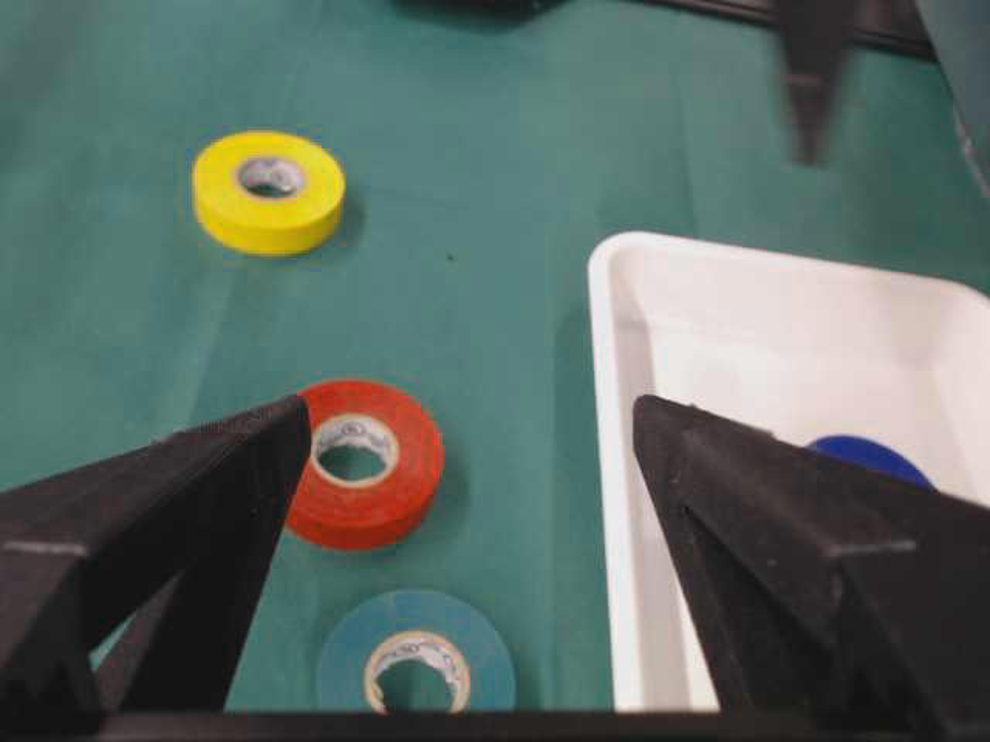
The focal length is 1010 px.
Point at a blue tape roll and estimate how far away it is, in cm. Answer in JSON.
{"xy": [430, 626], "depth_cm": 35.8}
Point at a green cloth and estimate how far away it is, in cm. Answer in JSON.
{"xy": [500, 142], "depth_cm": 55.6}
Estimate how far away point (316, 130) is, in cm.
53.1
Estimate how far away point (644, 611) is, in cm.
39.3
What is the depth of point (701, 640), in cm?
12.7
